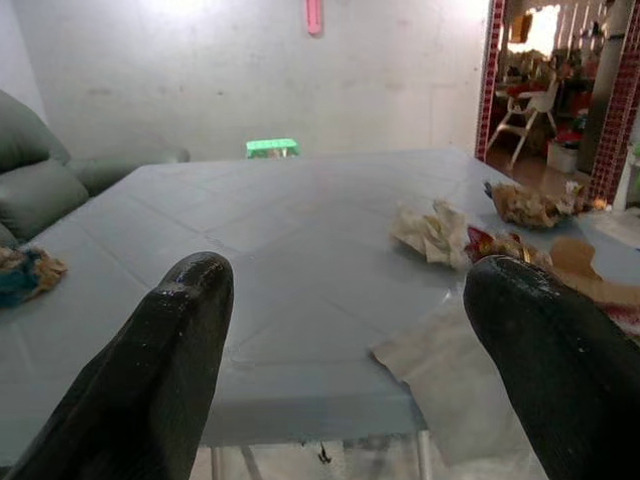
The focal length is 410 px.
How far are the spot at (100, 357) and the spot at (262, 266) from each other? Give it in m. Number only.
0.386
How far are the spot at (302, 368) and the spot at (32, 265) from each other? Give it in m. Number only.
0.305
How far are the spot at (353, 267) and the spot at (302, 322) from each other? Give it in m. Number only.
0.107
